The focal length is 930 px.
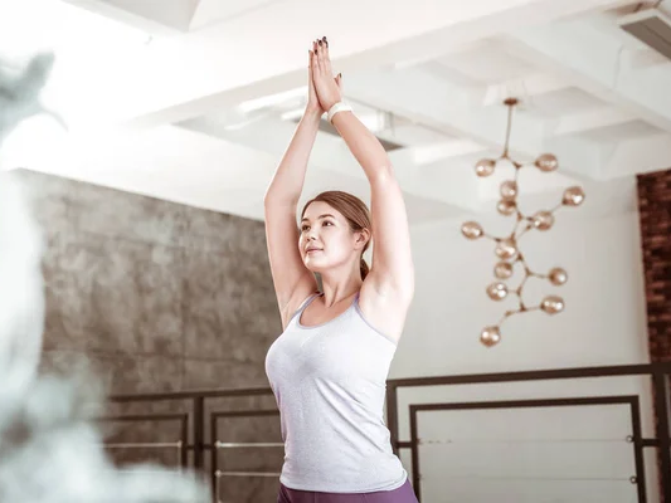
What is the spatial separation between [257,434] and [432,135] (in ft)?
10.2

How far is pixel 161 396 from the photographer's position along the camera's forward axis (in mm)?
5297

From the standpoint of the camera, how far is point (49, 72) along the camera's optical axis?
5294 mm

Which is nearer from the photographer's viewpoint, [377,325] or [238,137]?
[377,325]

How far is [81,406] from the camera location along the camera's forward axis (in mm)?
6553

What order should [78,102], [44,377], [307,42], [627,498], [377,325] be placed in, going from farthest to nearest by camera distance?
[627,498] > [44,377] > [78,102] > [307,42] > [377,325]

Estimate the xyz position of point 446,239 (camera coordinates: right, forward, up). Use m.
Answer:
(1.09, 9.18, 0.12)

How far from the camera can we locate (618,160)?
7.85m

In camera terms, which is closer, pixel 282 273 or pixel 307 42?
pixel 282 273

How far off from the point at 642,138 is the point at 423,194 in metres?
1.85

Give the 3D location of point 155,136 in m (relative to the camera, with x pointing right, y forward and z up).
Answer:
(-1.23, 6.34, 0.78)

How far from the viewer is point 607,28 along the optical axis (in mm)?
5473

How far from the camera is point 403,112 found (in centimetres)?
596

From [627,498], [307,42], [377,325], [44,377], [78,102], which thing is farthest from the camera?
[627,498]

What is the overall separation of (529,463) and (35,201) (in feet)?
15.9

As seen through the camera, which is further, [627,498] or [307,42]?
[627,498]

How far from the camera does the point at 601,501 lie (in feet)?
25.4

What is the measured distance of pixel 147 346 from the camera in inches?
292

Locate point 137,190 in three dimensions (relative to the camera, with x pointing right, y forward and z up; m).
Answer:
(-1.58, 7.44, 0.49)

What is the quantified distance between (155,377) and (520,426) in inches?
131

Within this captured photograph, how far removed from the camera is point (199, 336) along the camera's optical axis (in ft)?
26.0

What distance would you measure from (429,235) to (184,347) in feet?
9.40

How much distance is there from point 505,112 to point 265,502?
3.95 metres
